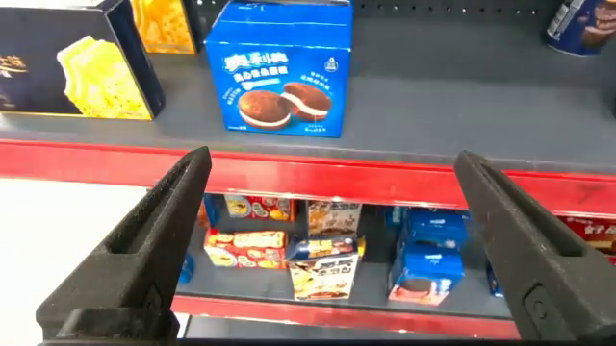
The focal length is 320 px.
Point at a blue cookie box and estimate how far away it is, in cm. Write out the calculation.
Location: (285, 39)
Endpoints: (210, 64), (348, 70)
Size in pixels = sqrt((348 - 210)**2 + (70 - 64)**2) = 138 px
Physical size ~ 9.7 cm
Distance = focal length * physical size / size in pixels = 320 * 9.7 / 138 = 22.5 cm
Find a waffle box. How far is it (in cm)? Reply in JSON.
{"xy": [78, 72], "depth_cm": 25.0}
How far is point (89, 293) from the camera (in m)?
0.07
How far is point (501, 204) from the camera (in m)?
0.09
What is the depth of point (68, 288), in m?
0.07
